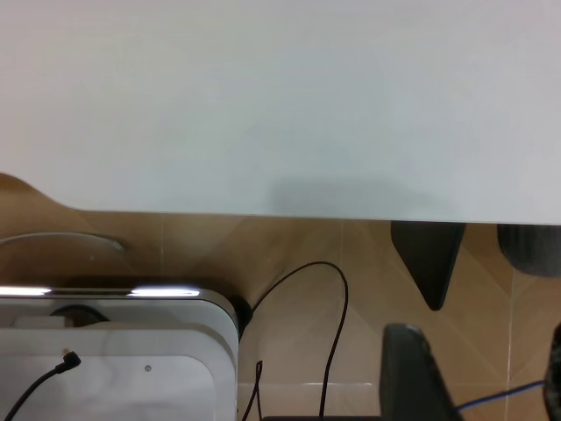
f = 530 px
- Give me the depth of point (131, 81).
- 346 mm
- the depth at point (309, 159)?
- 360 mm
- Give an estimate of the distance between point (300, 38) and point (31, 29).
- 171 mm
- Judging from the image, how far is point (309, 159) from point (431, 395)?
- 277 mm
